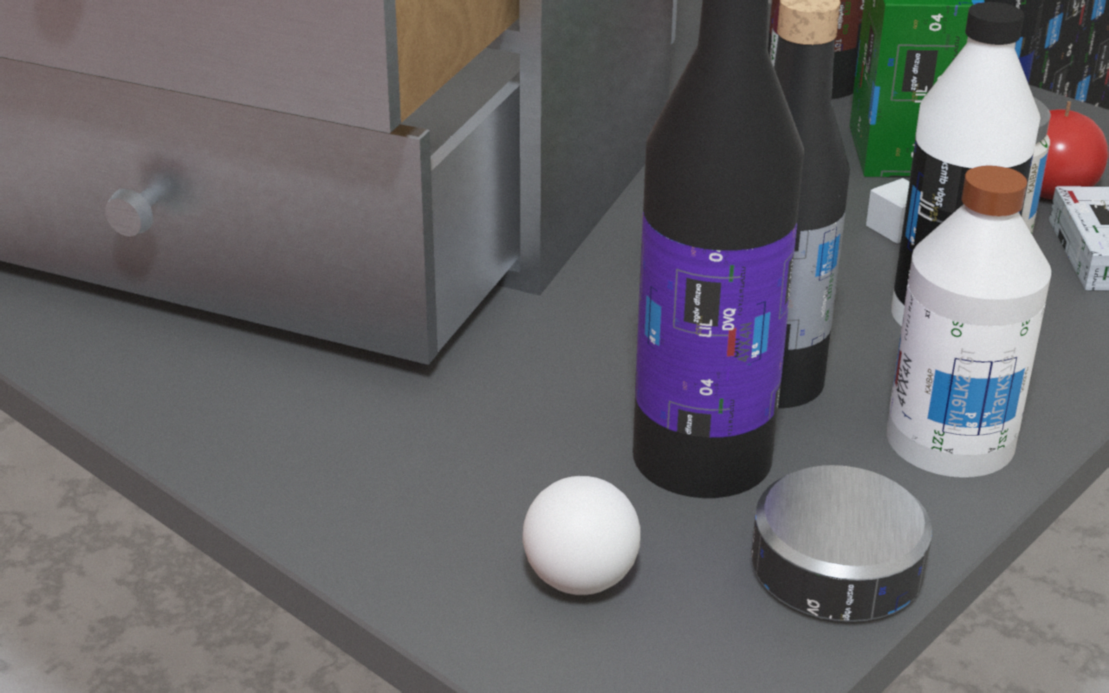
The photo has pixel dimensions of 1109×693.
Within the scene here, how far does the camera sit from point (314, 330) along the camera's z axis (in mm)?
958

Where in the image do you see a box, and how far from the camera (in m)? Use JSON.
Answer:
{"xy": [900, 75], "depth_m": 1.123}

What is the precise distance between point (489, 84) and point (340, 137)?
0.258 metres

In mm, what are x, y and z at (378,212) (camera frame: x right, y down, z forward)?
(-96, -73, 895)

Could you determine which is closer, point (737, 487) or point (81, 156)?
point (737, 487)

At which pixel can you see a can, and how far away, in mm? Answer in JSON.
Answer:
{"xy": [840, 543], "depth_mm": 779}

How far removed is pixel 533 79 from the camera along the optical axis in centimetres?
95.1

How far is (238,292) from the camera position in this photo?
0.966 metres

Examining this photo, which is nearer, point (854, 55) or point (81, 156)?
point (81, 156)

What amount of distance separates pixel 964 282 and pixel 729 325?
12.2cm

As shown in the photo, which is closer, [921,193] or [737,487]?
[737,487]

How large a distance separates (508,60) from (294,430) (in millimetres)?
326

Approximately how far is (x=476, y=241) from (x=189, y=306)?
0.178 meters

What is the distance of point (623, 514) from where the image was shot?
77.6cm

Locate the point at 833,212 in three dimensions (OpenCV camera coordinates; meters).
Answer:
(0.147, -0.071, 0.870)

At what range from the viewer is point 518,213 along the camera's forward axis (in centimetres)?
102.6

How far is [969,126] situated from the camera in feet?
2.999

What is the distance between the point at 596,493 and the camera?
0.776 m

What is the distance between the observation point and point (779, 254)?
0.794 metres
